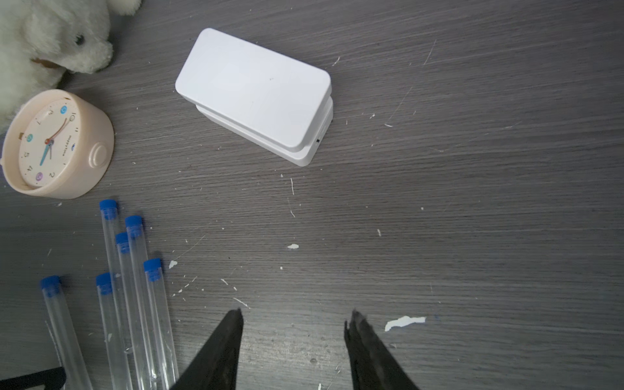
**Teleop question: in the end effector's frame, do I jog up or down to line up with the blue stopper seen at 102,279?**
down

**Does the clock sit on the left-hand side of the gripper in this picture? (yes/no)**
yes

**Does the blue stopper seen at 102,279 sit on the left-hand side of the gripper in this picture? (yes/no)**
yes

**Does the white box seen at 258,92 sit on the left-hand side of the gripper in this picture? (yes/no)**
yes

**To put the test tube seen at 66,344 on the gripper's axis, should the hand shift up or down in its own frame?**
down

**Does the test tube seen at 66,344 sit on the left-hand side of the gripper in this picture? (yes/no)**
yes

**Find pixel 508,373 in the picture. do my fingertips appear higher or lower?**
higher

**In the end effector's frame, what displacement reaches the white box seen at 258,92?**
left 0.038 meters, up 0.079 meters, forward 0.139 meters

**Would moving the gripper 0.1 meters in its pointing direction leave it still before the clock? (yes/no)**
yes

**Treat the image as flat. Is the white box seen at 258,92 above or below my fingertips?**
above

